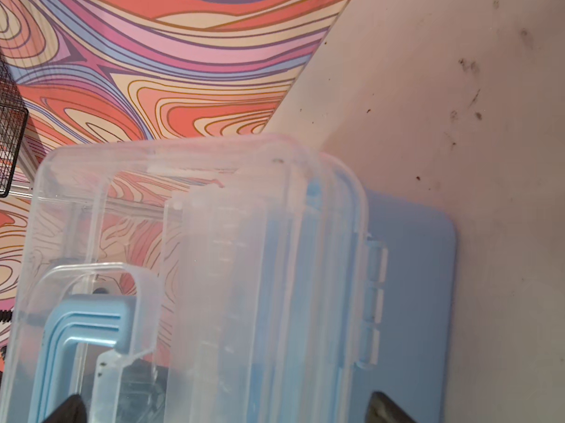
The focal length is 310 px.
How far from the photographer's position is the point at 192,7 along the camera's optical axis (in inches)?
14.75

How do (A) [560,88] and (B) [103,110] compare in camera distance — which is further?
(B) [103,110]

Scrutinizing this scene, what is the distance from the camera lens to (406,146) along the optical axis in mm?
232

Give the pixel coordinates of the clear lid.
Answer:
[227, 224]

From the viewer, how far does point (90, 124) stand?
573 mm

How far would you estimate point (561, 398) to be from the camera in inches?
5.41

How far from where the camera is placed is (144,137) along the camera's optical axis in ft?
2.000

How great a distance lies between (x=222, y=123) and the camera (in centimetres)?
56.7

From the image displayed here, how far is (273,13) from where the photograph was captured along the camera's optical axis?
38.6 centimetres

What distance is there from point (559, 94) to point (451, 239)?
0.069 m

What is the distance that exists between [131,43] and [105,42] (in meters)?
0.038

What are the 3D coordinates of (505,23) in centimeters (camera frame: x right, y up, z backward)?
(10.8, 8.8, -19.0)

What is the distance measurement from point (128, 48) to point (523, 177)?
18.09 inches

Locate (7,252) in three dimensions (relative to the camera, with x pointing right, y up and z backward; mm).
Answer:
(-737, -101, -709)

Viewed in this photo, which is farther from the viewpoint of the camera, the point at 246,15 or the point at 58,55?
the point at 58,55

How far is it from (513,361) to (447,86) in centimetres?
14.3

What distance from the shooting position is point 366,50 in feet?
0.971

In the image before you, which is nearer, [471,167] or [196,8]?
[471,167]

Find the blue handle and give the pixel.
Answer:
[80, 321]
